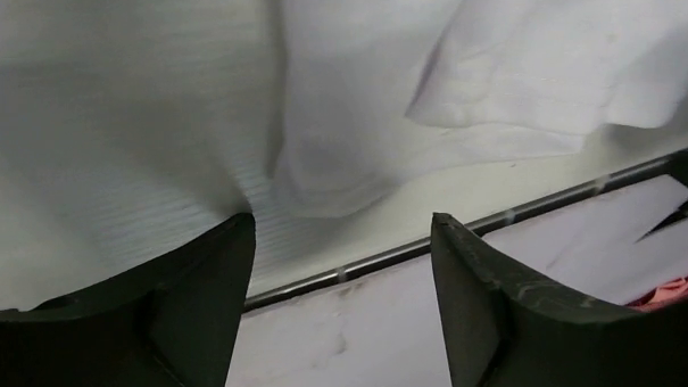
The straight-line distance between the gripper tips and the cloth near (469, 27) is 73mm.
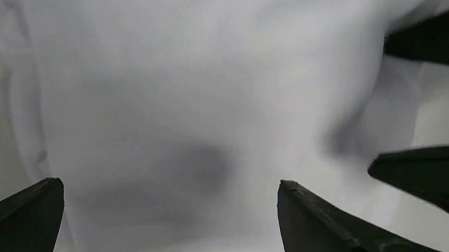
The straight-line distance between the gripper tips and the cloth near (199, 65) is 67mm.
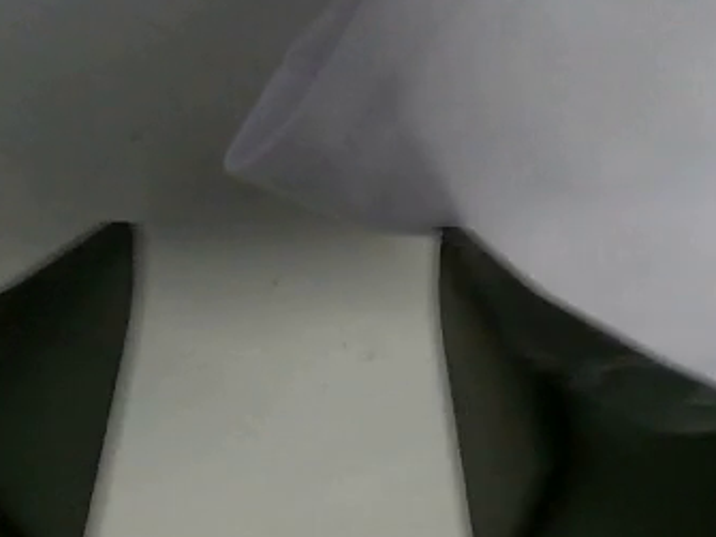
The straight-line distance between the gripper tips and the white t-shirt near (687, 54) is 75mm.
